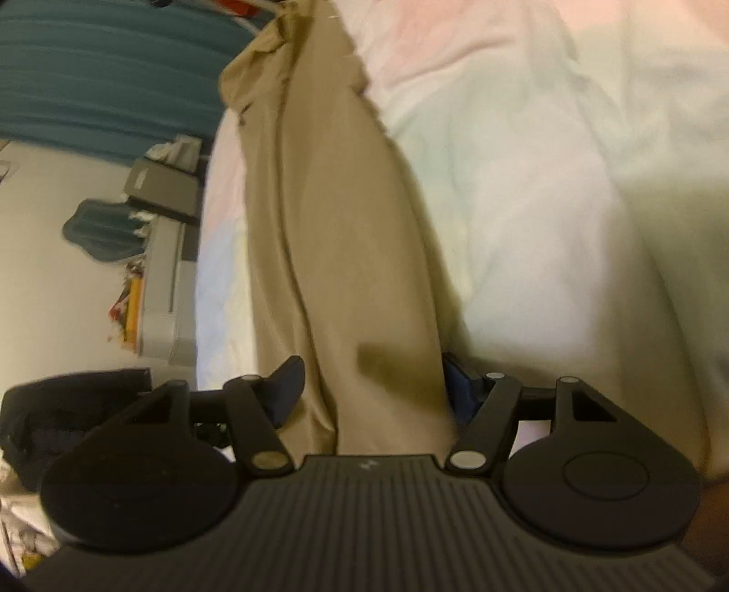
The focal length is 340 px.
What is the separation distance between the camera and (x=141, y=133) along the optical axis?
1.56m

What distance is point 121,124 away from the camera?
4.735 ft

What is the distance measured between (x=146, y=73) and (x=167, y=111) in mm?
301

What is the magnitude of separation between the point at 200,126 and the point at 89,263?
3.440ft

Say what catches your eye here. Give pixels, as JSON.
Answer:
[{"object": "duvet", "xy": [546, 160]}, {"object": "trousers", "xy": [337, 236]}]

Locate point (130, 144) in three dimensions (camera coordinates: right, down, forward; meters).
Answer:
(-1.511, -0.912, 1.585)

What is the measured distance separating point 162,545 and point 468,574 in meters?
0.04

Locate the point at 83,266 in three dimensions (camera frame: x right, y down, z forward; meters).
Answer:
(-1.645, -0.134, 1.416)

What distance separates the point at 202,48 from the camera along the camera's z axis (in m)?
1.26

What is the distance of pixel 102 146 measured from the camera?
4.949 feet

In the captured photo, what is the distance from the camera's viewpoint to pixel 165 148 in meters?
1.63

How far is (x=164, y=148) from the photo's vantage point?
5.367ft

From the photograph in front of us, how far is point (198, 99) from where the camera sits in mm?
1521

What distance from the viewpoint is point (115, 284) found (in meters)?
1.51
